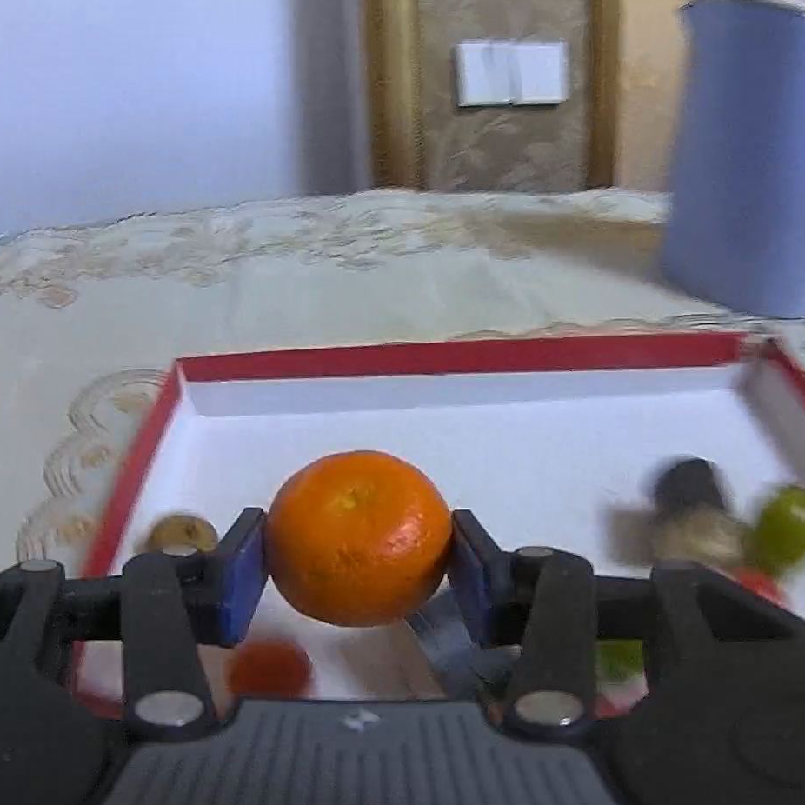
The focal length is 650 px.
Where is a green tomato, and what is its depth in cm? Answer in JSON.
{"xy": [786, 525], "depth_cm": 20.2}
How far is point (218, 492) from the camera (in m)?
0.275
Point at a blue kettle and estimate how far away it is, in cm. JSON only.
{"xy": [761, 163], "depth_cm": 35.6}
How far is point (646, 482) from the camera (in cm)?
26.5
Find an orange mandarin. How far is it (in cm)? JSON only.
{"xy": [359, 536], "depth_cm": 12.8}
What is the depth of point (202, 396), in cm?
31.5
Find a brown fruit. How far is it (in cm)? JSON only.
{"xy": [179, 530], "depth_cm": 22.3}
